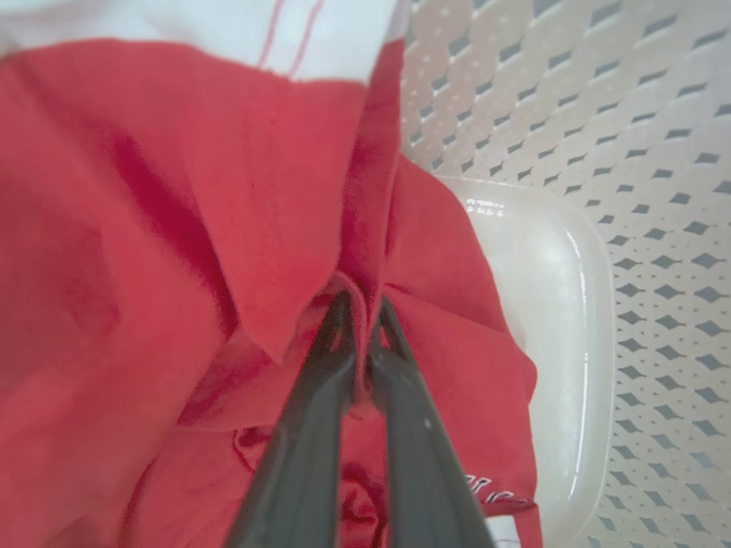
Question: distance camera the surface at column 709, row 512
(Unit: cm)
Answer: Roughly 12.7 centimeters.

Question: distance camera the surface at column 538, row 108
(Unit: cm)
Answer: Roughly 13.7 centimeters.

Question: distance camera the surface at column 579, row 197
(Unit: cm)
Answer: Roughly 17.4 centimeters.

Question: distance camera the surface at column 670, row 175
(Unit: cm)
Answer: Roughly 13.8 centimeters.

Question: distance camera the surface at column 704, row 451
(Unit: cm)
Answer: Roughly 13.2 centimeters.

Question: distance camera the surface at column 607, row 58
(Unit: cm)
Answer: Roughly 10.8 centimeters.

